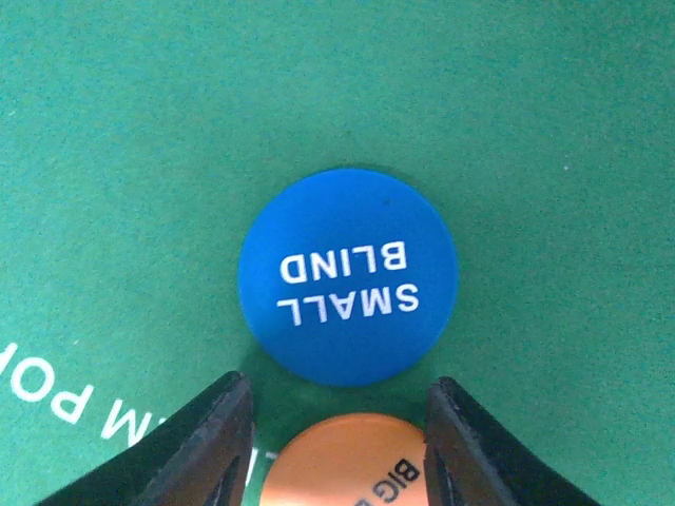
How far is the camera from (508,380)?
98mm

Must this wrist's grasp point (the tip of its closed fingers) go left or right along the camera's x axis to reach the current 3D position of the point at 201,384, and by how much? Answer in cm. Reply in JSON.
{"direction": "left", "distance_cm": 3.3}

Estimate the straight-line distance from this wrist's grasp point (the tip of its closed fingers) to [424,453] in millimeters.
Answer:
23

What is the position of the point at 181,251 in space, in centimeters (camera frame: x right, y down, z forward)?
(-3.6, 0.0, 9.4)

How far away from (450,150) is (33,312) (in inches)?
4.05

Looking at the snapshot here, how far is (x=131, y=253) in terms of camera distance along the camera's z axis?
0.308 feet

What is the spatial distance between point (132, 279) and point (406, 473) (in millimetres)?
78

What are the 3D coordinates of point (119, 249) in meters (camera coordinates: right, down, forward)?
(-0.050, -0.001, 0.094)

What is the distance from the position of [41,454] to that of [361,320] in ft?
0.276

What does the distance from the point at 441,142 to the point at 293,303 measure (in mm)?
48

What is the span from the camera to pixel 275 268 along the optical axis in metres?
0.090

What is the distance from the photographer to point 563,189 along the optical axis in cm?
9.3

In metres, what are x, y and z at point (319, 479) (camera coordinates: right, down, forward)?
(-0.004, 0.053, 0.096)

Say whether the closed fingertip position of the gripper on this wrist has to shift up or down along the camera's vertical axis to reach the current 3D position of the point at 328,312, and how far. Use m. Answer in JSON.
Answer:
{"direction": "up", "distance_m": 0.021}

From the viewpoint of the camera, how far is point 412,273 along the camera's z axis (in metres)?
0.091

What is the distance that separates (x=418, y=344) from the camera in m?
0.093

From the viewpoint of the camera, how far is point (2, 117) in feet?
0.296

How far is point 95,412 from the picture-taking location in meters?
0.098

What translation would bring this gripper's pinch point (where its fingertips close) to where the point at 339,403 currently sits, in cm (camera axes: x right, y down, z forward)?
(-0.1, 0.2, 0.3)

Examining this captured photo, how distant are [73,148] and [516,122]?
0.099 meters

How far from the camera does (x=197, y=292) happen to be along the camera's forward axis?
95mm

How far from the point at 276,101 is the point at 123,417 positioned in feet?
0.270
